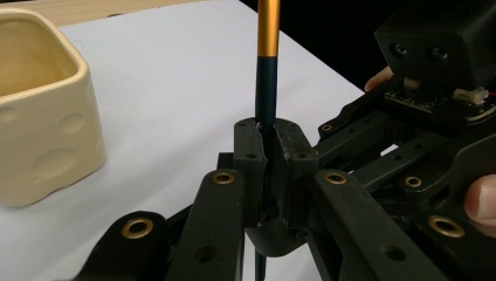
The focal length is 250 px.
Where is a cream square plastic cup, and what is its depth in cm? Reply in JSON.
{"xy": [52, 149], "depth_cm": 16.6}
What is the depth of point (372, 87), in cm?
16.2
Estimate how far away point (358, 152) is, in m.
0.140
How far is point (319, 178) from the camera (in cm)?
7.4
